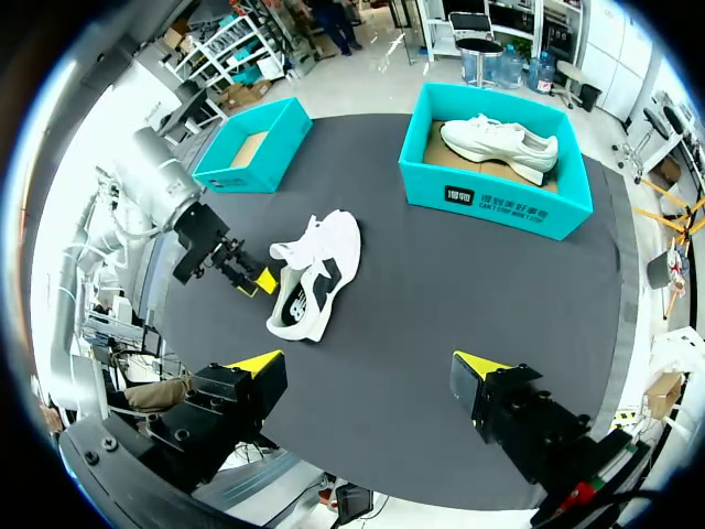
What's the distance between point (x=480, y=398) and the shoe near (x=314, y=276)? 37.8 cm
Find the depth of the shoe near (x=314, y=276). 42.4 cm
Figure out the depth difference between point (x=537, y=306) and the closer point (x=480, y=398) 29.0 cm
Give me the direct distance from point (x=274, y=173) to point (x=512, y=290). 67.7 cm
